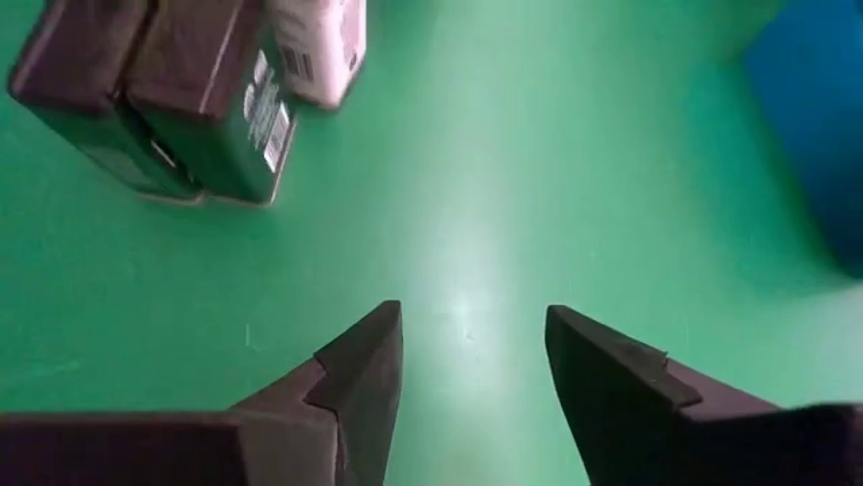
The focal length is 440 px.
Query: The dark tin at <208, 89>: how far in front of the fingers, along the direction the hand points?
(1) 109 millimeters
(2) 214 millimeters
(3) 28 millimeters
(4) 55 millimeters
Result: 4
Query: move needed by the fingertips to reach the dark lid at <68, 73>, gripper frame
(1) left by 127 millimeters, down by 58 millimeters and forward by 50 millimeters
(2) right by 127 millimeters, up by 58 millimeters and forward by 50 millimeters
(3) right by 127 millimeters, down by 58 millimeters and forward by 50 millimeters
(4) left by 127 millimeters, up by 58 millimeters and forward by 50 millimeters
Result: 4
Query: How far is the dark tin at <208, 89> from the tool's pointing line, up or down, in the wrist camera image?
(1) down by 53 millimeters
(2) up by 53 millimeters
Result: 2
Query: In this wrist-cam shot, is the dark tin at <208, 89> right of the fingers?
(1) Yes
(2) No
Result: 2
